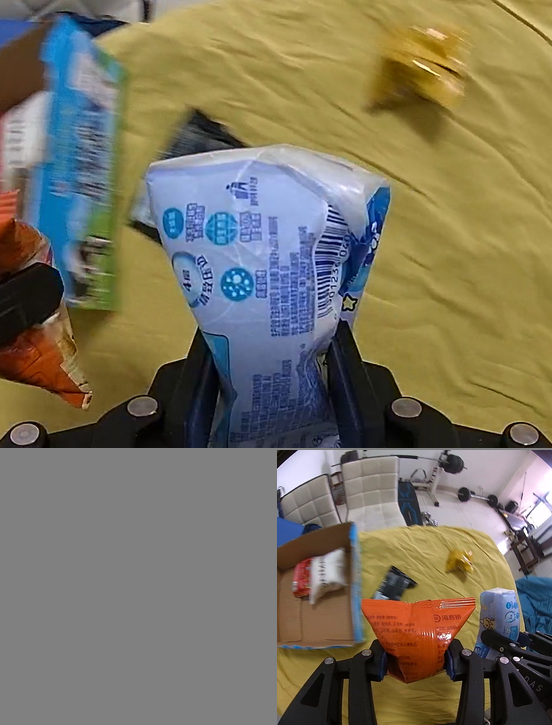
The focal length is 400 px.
How far from the camera would you say the spot at pixel column 456, row 377 is?
around 0.248 m
What's the camera depth reading for the spot at pixel column 512, row 5?
around 0.286 m
How far is the spot at pixel column 415, row 63 located from the spot at pixel column 98, row 301?
around 0.309 m
